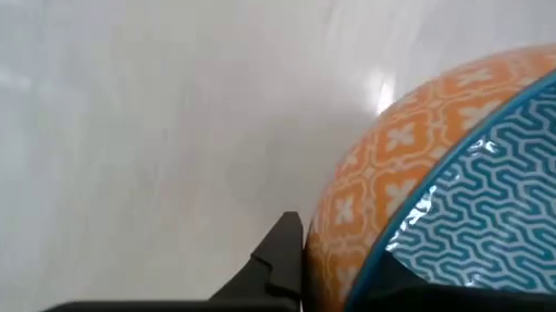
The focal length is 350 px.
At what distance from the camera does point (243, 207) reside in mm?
188

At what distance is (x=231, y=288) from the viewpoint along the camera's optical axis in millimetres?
61

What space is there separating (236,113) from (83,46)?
85 mm

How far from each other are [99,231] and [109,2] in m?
0.118

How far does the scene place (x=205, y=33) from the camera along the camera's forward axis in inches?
7.14

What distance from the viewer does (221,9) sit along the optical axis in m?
0.181

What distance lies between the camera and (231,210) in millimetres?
188

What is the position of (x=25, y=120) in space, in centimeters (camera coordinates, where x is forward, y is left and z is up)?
(17.6, 13.0, 1.8)

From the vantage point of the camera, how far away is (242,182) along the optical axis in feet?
0.615

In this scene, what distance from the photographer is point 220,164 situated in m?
0.186

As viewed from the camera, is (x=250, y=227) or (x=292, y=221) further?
(x=250, y=227)

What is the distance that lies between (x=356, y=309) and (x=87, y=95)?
17.0 cm

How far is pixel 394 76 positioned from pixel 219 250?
0.132m

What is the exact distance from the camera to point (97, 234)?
7.20 inches

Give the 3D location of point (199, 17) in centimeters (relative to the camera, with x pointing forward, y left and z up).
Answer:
(18.1, 4.0, 7.0)

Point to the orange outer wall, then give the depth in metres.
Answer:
(336, 233), 0.070 metres

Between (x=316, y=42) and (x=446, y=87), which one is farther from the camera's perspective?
(x=316, y=42)

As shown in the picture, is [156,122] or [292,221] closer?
[292,221]
